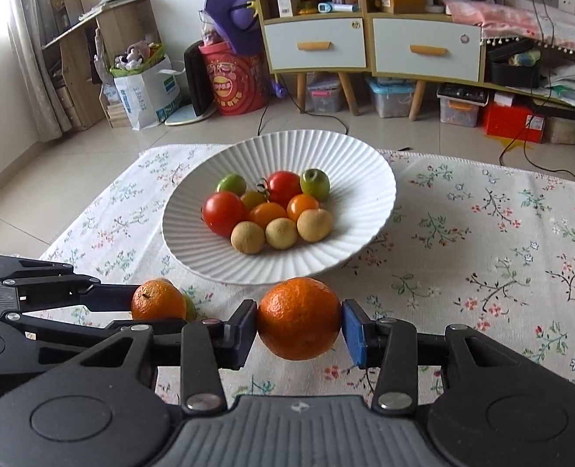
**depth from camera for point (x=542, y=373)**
~2.1 inches

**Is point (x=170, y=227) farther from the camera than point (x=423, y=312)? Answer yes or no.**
yes

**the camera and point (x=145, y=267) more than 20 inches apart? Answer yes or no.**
no

